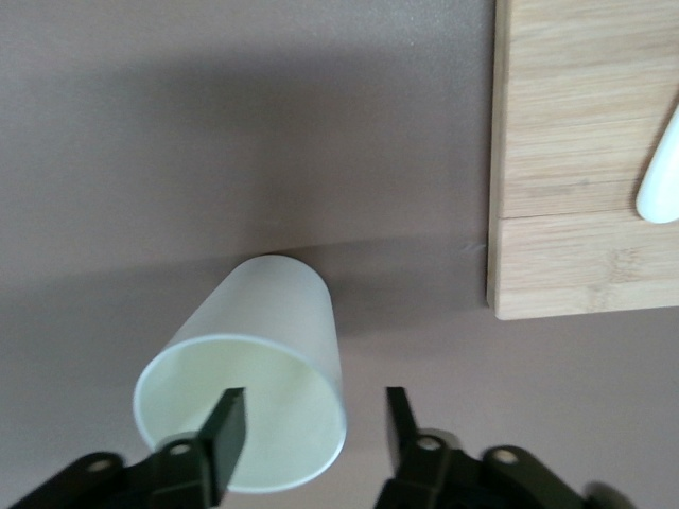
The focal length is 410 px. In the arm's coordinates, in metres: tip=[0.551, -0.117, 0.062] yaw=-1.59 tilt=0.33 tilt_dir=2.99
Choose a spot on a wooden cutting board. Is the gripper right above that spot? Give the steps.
Wooden cutting board: pixel (586, 90)
Where the gripper would land: (314, 405)
Offset right in the picture ~ 0.106 m
Offset up in the picture ~ 0.113 m
Picture right, in the arm's axes = (cos(yaw), sin(yaw)) = (cos(-1.59), sin(-1.59)) = (-0.019, -1.000)
Picture up, in the arm's axes = (-sin(yaw), cos(yaw)) = (1.000, -0.019)
Move = offset right * picture right + offset up * picture up = 0.106 * (-0.019, -1.000) + 0.113 * (1.000, -0.019) = (0.111, -0.108) m
Target = tip + move = (0.551, -0.117) + (0.111, -0.108) = (0.662, -0.225) m
Length of the move = sqrt(0.111**2 + (-0.108)**2) = 0.155 m
Lined up (within 0.02 m)? 0.155 >= 0.02, so no
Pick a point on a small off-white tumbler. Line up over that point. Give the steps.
Small off-white tumbler: pixel (260, 336)
Where the gripper would land: (314, 405)
Offset right in the picture ~ -0.014 m
Offset up in the picture ~ 0.046 m
Picture right, in the arm's axes = (cos(yaw), sin(yaw)) = (cos(-1.59), sin(-1.59)) = (-0.019, -1.000)
Picture up, in the arm's axes = (-sin(yaw), cos(yaw)) = (1.000, -0.019)
Move = offset right * picture right + offset up * picture up = -0.014 * (-0.019, -1.000) + 0.046 * (1.000, -0.019) = (0.046, 0.013) m
Target = tip + move = (0.551, -0.117) + (0.046, 0.013) = (0.597, -0.104) m
Length of the move = sqrt(0.046**2 + 0.013**2) = 0.048 m
Already lined up (within 0.02 m)? 0.048 >= 0.02, so no
